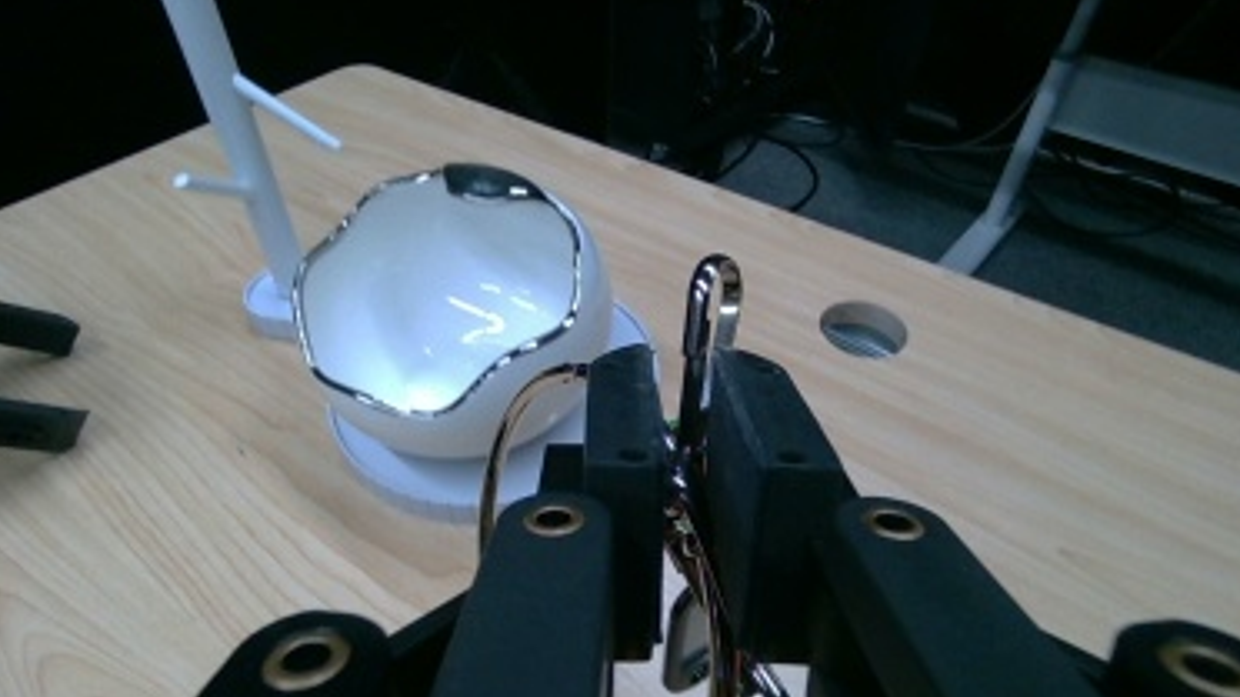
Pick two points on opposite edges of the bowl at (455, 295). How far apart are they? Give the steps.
True size ≈ 12.6 cm
Edges: (333, 405), (561, 204)
Apparent size = √((561 - 333)² + (405 - 204)²) = 304 px
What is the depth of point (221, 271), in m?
0.458
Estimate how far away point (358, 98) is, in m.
0.633
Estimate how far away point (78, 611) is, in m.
0.297
